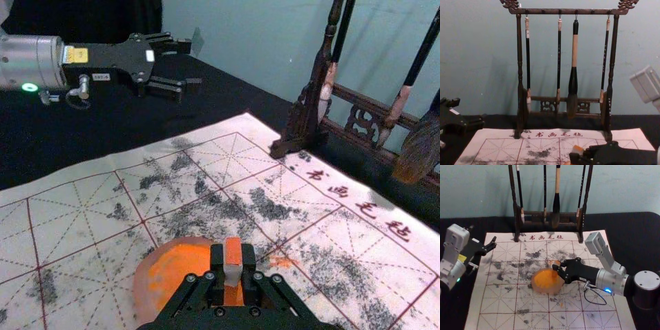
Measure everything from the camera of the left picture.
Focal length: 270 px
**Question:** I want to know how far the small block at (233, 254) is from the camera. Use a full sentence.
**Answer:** The small block at (233, 254) has a depth from the camera of 145 mm.

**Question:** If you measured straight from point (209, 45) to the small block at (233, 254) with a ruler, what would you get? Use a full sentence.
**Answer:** Measured point to point, point (209, 45) and the small block at (233, 254) are 643 mm apart.

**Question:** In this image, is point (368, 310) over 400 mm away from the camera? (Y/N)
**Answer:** N

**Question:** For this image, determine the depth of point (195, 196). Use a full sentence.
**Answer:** The distance from the camera to point (195, 196) comes out to 316 mm.

